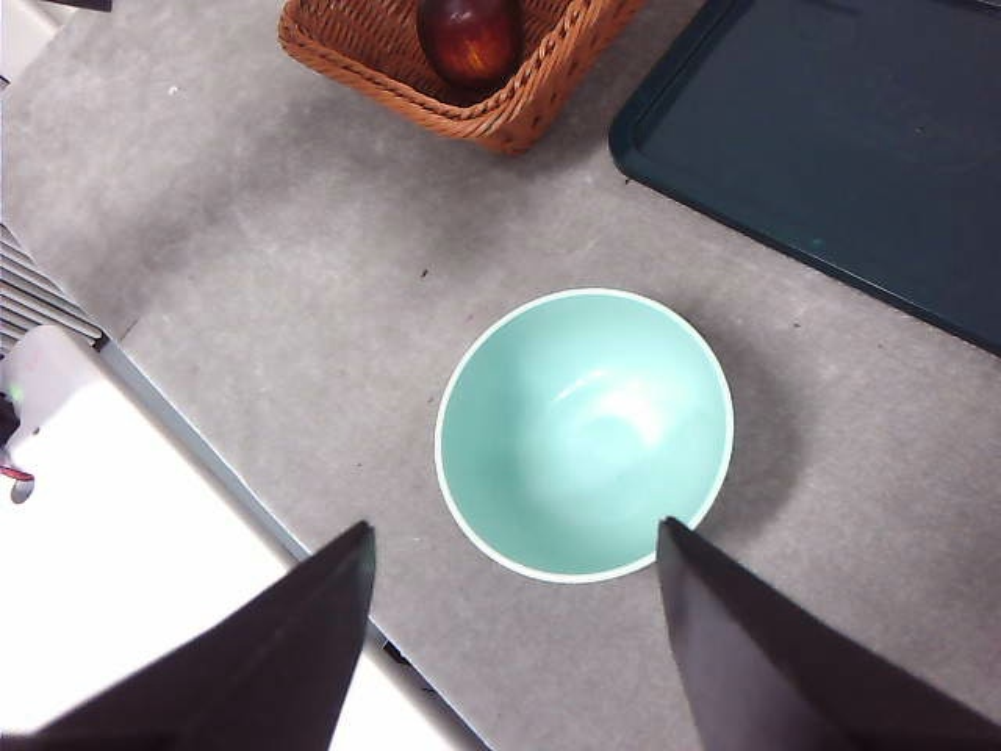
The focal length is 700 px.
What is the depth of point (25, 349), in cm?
48.9
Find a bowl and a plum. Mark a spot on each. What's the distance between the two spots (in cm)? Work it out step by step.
Bowl: at (582, 434), depth ≈ 33.5 cm
Plum: at (466, 35), depth ≈ 37.8 cm
Gap across the image ≈ 21.7 cm
Depth gap = 37.8 - 33.5 = 4.3 cm
Distance = √(gap across the image² + depth gap²) = √(21.7² + 4.3²) = 22.1 cm
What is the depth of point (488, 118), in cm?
34.2
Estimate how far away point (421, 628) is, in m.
0.327
